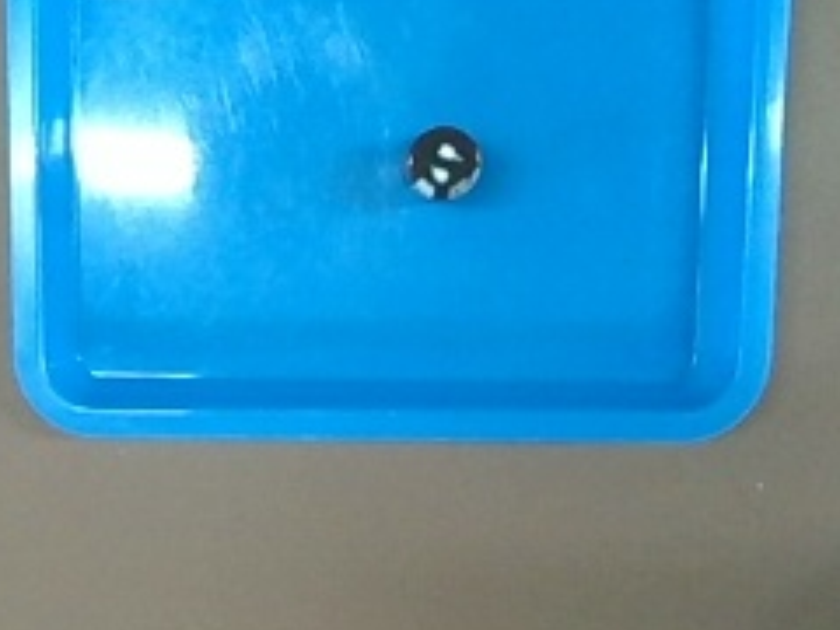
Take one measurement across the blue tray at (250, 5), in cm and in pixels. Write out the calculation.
Real size ≈ 33.1 cm
Edges: (12, 127), (778, 127)
Apparent size = 778 - 12 = 766 px
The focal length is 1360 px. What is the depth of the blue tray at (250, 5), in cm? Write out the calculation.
Distance from the camera = focal length * real size / apparent size = 1360 * 33.1 / 766 = 58.8 cm
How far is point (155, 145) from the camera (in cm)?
61.6
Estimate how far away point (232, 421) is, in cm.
60.8
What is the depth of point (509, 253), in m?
0.616
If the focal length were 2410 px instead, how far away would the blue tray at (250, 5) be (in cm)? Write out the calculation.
Distance from the camera = focal length * real size / apparent size = 2410 * 33.1 / 766 = 104.1 cm
